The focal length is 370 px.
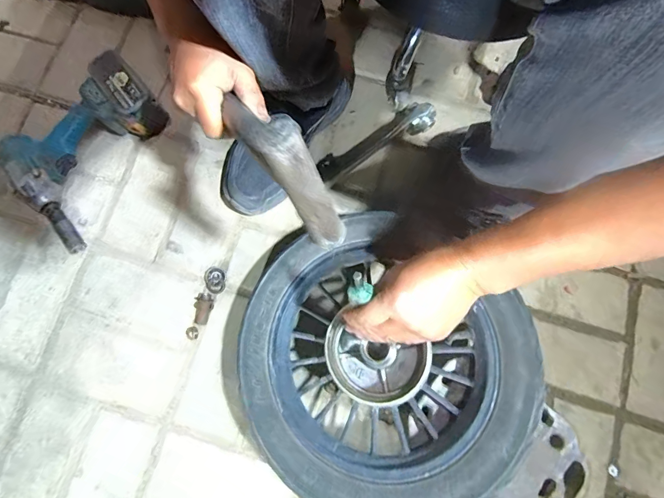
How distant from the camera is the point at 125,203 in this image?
1.831 ft

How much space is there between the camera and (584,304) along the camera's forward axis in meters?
0.57

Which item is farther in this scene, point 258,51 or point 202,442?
point 202,442

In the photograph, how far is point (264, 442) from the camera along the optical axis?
432 millimetres

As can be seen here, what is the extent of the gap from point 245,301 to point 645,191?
1.526ft

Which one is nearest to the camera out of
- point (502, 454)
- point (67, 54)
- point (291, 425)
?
point (502, 454)

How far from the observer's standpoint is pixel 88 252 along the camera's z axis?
0.54m

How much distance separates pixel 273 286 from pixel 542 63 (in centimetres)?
37.5

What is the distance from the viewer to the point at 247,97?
0.33 metres

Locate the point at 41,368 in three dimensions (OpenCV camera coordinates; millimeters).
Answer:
(-414, 167, 520)

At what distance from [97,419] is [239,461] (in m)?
0.20

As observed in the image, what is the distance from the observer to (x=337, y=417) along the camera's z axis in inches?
20.85

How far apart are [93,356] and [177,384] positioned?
0.13 metres

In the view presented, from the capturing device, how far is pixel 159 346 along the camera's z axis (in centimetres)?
53.1

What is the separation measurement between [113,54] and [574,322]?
0.79 m

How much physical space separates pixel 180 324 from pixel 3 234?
304mm

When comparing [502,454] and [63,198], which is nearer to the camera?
[502,454]

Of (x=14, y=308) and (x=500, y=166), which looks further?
(x=14, y=308)

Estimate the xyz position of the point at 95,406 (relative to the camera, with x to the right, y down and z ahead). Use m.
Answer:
(-0.329, 0.215, 0.514)

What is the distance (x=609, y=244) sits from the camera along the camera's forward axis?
0.920 ft

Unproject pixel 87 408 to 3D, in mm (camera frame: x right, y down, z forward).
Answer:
(-340, 218, 512)

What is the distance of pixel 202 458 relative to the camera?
52.3 cm

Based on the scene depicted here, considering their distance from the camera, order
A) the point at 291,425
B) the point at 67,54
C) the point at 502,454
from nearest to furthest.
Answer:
the point at 502,454
the point at 291,425
the point at 67,54
